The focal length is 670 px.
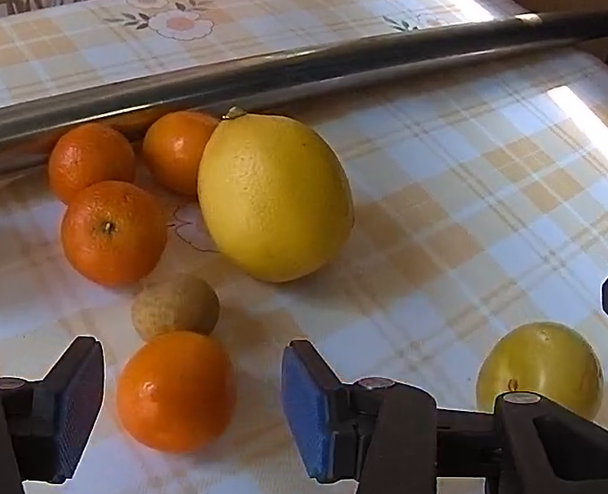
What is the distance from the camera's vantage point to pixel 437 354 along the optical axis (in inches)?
10.19

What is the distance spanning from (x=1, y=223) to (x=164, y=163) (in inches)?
2.74

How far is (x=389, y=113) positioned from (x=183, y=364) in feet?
0.718

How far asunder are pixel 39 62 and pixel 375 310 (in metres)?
0.214

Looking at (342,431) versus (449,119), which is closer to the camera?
(342,431)

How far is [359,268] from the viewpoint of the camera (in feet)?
0.912

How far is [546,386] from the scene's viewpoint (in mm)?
213

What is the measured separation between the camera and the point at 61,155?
0.781ft

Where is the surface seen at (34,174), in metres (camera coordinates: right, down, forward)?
(-0.111, -0.029, 0.259)

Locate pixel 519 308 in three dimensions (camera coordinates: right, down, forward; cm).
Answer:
(9.7, 2.8, 28.6)

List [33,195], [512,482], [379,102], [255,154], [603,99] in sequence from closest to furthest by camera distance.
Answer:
[512,482] < [255,154] < [33,195] < [379,102] < [603,99]

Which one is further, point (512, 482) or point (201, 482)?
point (201, 482)

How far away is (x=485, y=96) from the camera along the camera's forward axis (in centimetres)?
40.6

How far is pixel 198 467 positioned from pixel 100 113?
0.486 ft

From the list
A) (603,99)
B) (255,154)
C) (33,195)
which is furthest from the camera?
(603,99)

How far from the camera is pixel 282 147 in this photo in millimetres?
230

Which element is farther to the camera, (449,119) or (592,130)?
(592,130)

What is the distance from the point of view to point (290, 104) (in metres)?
0.333

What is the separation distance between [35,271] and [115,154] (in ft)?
0.176

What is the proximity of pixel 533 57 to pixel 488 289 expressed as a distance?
0.250m

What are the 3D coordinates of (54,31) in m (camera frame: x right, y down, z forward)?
(-0.140, -0.122, 0.346)

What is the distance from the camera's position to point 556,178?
0.363 meters

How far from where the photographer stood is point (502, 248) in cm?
31.0
